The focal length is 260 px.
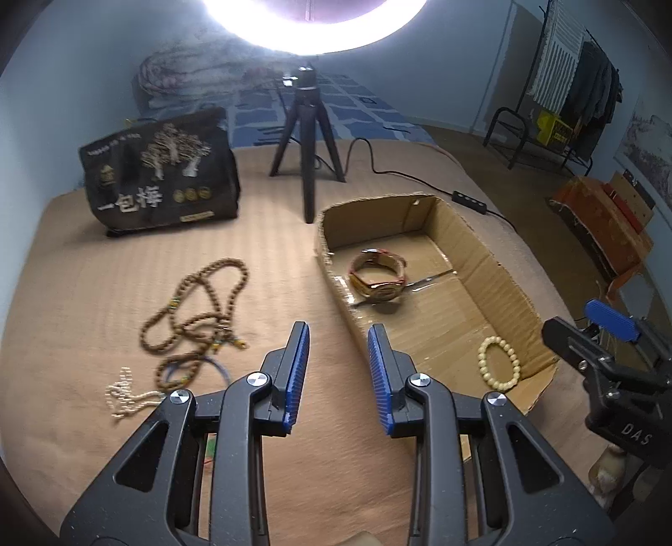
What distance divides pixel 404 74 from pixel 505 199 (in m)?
1.032

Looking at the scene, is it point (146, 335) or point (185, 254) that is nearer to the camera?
point (146, 335)

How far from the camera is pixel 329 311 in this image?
0.264 metres

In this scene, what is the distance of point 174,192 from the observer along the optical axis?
28.3cm

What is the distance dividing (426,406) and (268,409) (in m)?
0.048

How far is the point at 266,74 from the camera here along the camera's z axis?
0.802 meters

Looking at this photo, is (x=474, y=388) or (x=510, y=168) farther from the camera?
(x=510, y=168)

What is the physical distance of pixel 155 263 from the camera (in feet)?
0.899

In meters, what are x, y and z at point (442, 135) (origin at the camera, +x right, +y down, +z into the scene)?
(0.757, -0.927, 1.585)

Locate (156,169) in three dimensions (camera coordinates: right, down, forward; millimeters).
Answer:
(-235, -124, 259)

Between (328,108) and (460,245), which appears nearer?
(460,245)

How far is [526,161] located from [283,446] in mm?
2341

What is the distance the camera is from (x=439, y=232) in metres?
0.323

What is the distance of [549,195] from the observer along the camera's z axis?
1321 mm

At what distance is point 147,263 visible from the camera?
27.2cm

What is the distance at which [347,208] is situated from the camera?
277 mm

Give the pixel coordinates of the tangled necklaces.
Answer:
[197, 319]

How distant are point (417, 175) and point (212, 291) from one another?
0.412 meters
